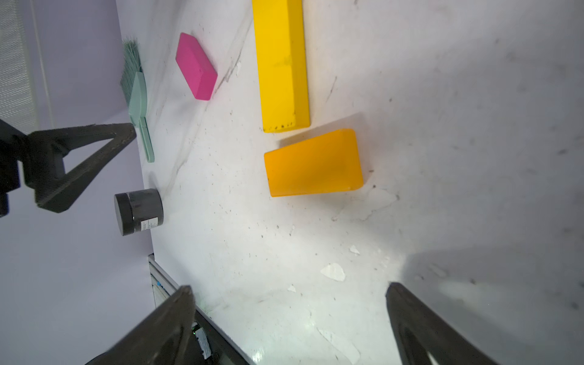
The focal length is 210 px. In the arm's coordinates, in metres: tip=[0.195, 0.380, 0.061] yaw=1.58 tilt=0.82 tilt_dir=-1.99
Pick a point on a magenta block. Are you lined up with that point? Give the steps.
Magenta block: at (199, 74)
Where the gripper would land if it went straight down: (340, 258)
Gap right in the picture ≈ -0.139 m
Gap up in the picture ≈ 0.124 m
Picture right, in the arm's axes = (cos(yaw), sin(yaw)) = (cos(1.58), sin(1.58)) = (-0.009, 1.000)
Picture up, in the arm's axes = (-sin(yaw), cos(yaw)) = (-1.000, -0.009)
Move = gap right × picture right + gap up × picture up = -0.139 × (-0.009, 1.000) + 0.124 × (-1.000, -0.009) = (-0.123, -0.140) m
Goal = tip + move = (0.195, 0.380) + (-0.123, -0.140) = (0.072, 0.240) m
Length of the move = √((-0.123)² + (-0.140)²) = 0.186 m
Lined up (within 0.02 m)? 0.186 ≥ 0.02, so no
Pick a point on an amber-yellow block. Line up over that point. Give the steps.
Amber-yellow block: at (276, 14)
Where the gripper would land if it went straight down: (340, 258)
Gap right in the picture ≈ -0.037 m
Gap up in the picture ≈ 0.133 m
Picture right, in the arm's axes = (cos(yaw), sin(yaw)) = (cos(1.58), sin(1.58)) = (-0.009, 1.000)
Picture up, in the arm's axes = (-sin(yaw), cos(yaw)) = (-1.000, -0.009)
Move = gap right × picture right + gap up × picture up = -0.037 × (-0.009, 1.000) + 0.133 × (-1.000, -0.009) = (-0.133, -0.038) m
Goal = tip + move = (0.195, 0.380) + (-0.133, -0.038) = (0.062, 0.342) m
Length of the move = √((-0.133)² + (-0.038)²) = 0.138 m
Already lined up (within 0.02 m)? 0.138 ≥ 0.02, so no
